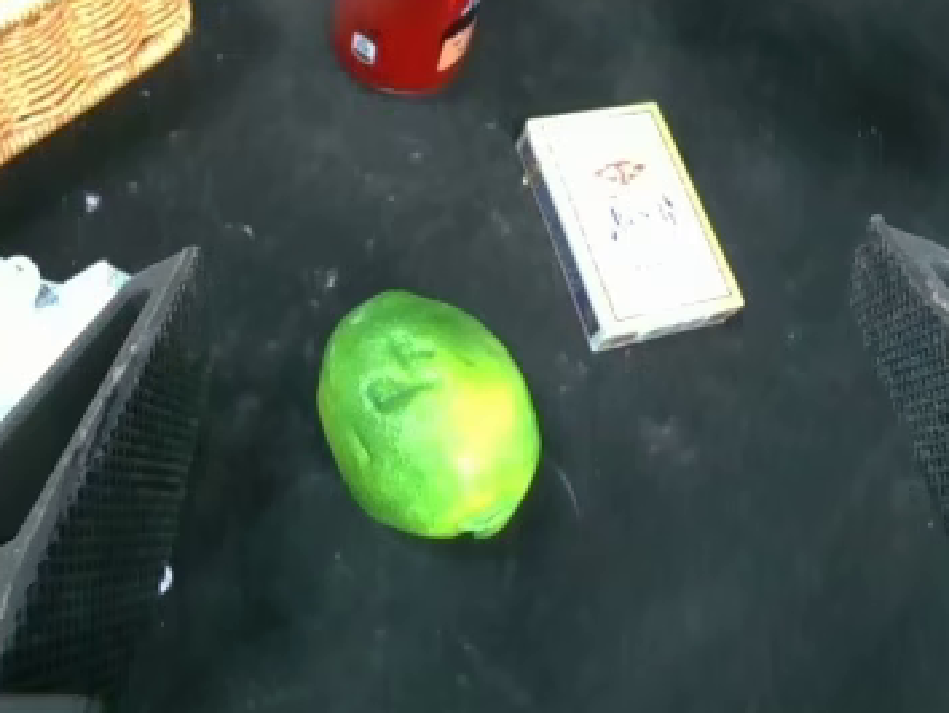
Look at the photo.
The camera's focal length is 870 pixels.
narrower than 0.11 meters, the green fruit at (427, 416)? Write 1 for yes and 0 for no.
1
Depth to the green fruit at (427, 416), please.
It's 24.9 centimeters away.
